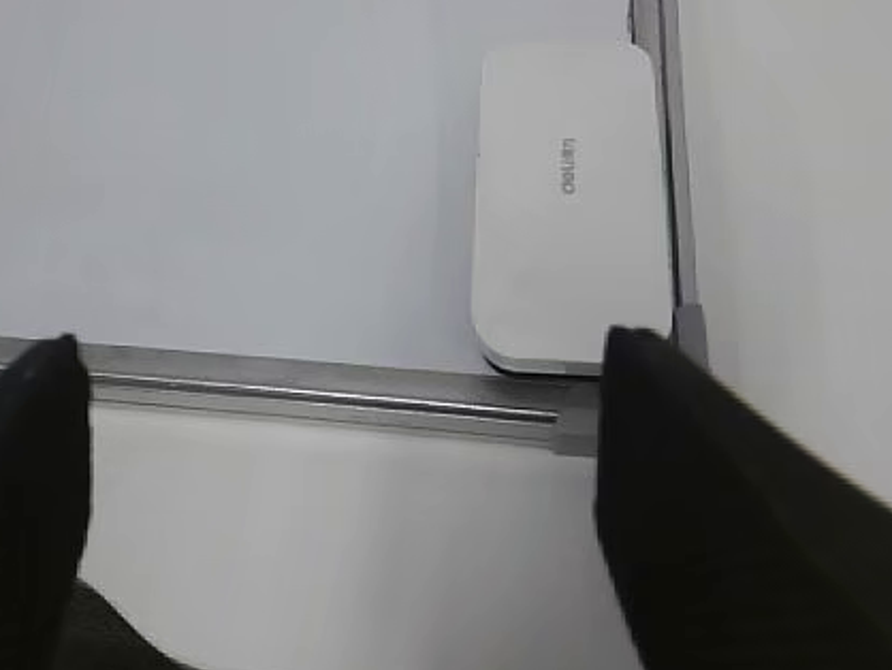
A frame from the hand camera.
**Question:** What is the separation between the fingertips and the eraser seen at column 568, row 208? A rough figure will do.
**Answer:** Looks like 24 centimetres.

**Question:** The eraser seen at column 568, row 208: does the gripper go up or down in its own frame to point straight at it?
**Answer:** Go down.

